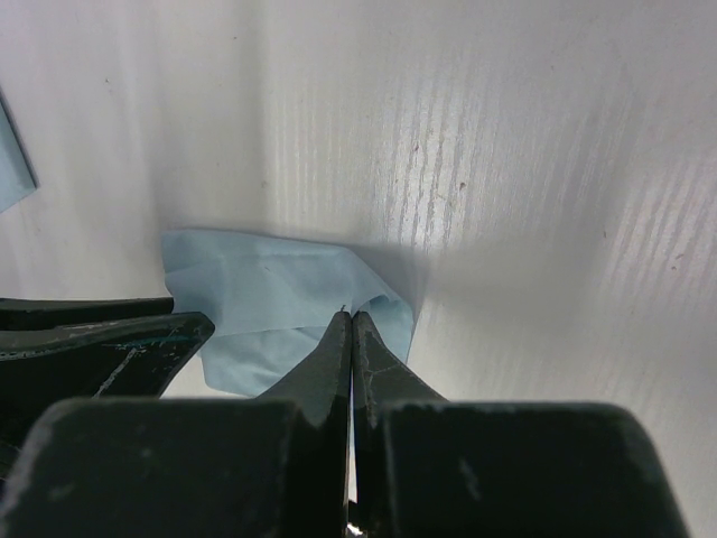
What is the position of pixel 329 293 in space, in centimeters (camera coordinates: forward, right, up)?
(17.9, -1.2, -0.9)

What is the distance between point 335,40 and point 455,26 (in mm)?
43

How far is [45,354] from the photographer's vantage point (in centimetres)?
15.2

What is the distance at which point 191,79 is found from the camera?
0.621 ft

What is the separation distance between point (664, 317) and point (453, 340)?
0.221ft

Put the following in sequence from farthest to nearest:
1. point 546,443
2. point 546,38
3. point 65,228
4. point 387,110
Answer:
1. point 65,228
2. point 387,110
3. point 546,38
4. point 546,443

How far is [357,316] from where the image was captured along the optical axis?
5.43 inches

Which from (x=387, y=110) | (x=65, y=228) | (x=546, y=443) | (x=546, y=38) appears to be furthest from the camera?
(x=65, y=228)

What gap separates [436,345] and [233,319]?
9.8 centimetres

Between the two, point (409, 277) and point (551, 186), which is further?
point (409, 277)

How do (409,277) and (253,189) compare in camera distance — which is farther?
(253,189)

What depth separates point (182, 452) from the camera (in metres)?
0.032

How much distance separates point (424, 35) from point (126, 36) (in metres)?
0.146

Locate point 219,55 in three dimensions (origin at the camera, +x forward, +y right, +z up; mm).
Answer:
(179, -57, 89)

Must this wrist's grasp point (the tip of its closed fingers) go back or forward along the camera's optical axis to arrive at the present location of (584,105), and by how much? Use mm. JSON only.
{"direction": "back", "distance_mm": 25}

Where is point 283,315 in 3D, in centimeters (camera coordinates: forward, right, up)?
(19.5, -3.3, -2.0)

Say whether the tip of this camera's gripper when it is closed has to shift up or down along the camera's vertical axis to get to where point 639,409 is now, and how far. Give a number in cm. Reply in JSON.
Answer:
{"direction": "down", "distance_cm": 2.8}

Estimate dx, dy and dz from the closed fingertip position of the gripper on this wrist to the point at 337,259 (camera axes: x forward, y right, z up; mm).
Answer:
(26, -6, 21)

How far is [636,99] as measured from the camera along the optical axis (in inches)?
4.67

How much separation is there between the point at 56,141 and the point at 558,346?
279 mm

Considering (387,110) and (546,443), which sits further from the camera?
(387,110)

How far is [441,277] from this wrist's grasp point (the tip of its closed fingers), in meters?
0.037

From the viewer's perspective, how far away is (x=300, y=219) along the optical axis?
183mm

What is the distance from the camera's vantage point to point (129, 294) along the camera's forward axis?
0.256 meters

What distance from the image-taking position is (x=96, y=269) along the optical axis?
0.265m

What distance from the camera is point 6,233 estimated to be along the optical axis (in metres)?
0.305

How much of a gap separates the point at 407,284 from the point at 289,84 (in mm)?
89
